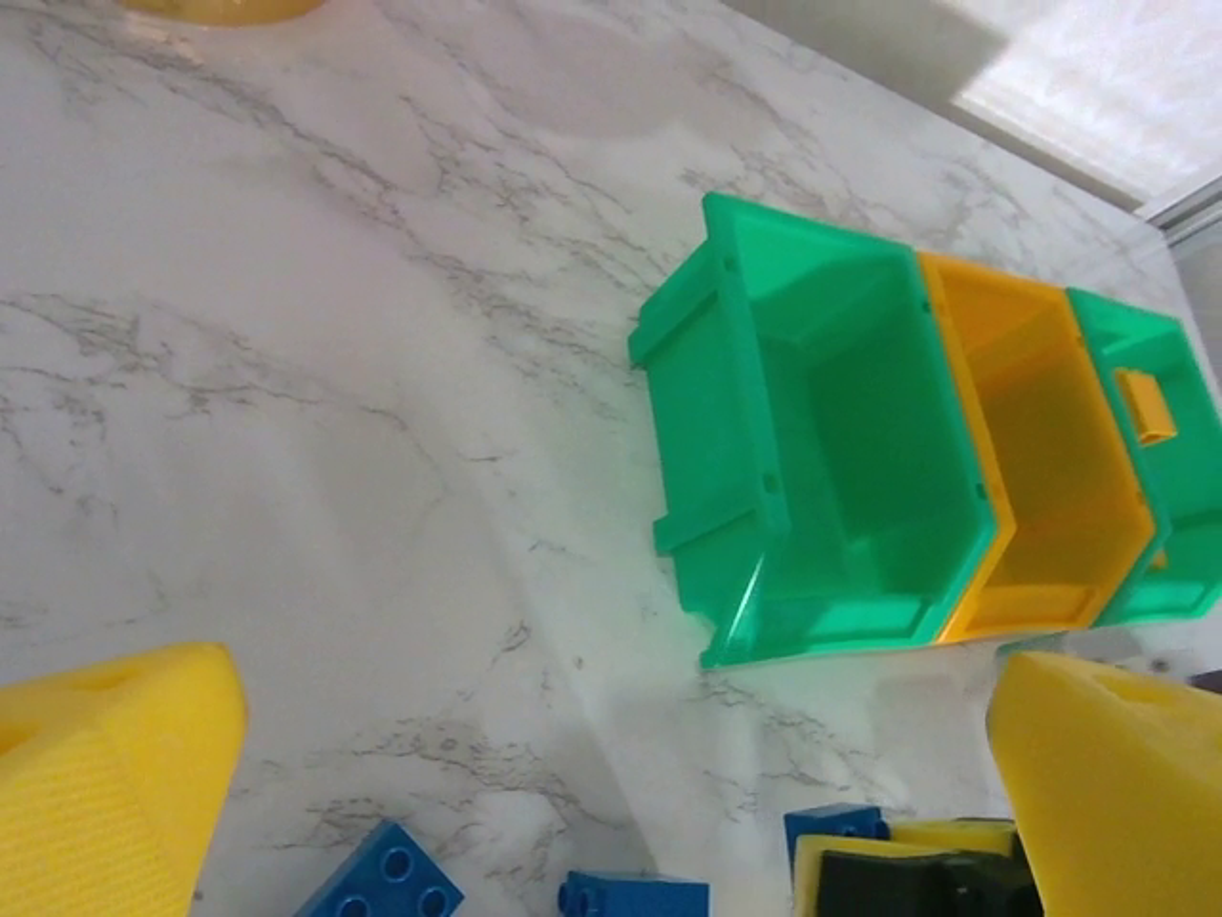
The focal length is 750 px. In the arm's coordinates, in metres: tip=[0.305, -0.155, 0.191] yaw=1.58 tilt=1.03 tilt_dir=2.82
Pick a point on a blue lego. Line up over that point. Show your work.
Blue lego: at (655, 889)
Going straight down, the gripper lands at: (351, 748)
Gap right in the picture ~ 0.096 m
Gap up in the picture ~ -0.040 m
Picture right, in the arm's axes = (cos(yaw), sin(yaw)) = (cos(1.58), sin(1.58)) = (-0.009, 1.000)
Picture up, in the arm's axes = (-sin(yaw), cos(yaw)) = (-1.000, -0.009)
Move = gap right * picture right + gap up * picture up = 0.096 * (-0.009, 1.000) + (-0.040) * (-1.000, -0.009) = (0.039, 0.096) m
New position = tip + move = (0.305, -0.155) + (0.039, 0.096) = (0.344, -0.059) m
Distance to move = sqrt(0.039**2 + 0.096**2) = 0.104 m
Lined up already (within 0.02 m)? 0.104 >= 0.02, so no
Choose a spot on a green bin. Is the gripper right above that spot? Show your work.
Green bin: at (829, 526)
Going straight down, the gripper lands at: (351, 748)
Gap right in the picture ~ 0.211 m
Gap up in the picture ~ 0.111 m
Picture right, in the arm's axes = (cos(yaw), sin(yaw)) = (cos(1.58), sin(1.58)) = (-0.009, 1.000)
Picture up, in the arm's axes = (-sin(yaw), cos(yaw)) = (-1.000, -0.009)
Move = gap right * picture right + gap up * picture up = 0.211 * (-0.009, 1.000) + 0.111 * (-1.000, -0.009) = (-0.113, 0.210) m
New position = tip + move = (0.305, -0.155) + (-0.113, 0.210) = (0.192, 0.055) m
Distance to move = sqrt((-0.113)**2 + 0.210**2) = 0.238 m
Lined up (within 0.02 m)? 0.238 >= 0.02, so no
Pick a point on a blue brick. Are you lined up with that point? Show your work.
Blue brick: at (842, 820)
Going straight down, the gripper lands at: (351, 748)
Gap right in the picture ~ 0.166 m
Gap up in the picture ~ -0.019 m
Picture right, in the arm's axes = (cos(yaw), sin(yaw)) = (cos(1.58), sin(1.58)) = (-0.009, 1.000)
Picture up, in the arm's axes = (-sin(yaw), cos(yaw)) = (-1.000, -0.009)
Move = gap right * picture right + gap up * picture up = 0.166 * (-0.009, 1.000) + (-0.019) * (-1.000, -0.009) = (0.018, 0.166) m
New position = tip + move = (0.305, -0.155) + (0.018, 0.166) = (0.323, 0.011) m
Distance to move = sqrt(0.018**2 + 0.166**2) = 0.167 m
Lined up (within 0.02 m)? 0.167 >= 0.02, so no
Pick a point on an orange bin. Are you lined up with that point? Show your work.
Orange bin: at (1075, 524)
Going straight down, the gripper lands at: (351, 748)
Gap right in the picture ~ 0.338 m
Gap up in the picture ~ 0.120 m
Picture right, in the arm's axes = (cos(yaw), sin(yaw)) = (cos(1.58), sin(1.58)) = (-0.009, 1.000)
Picture up, in the arm's axes = (-sin(yaw), cos(yaw)) = (-1.000, -0.009)
Move = gap right * picture right + gap up * picture up = 0.338 * (-0.009, 1.000) + 0.120 * (-1.000, -0.009) = (-0.123, 0.337) m
New position = tip + move = (0.305, -0.155) + (-0.123, 0.337) = (0.182, 0.182) m
Distance to move = sqrt((-0.123)**2 + 0.337**2) = 0.359 m
Lined up (within 0.02 m)? 0.359 >= 0.02, so no
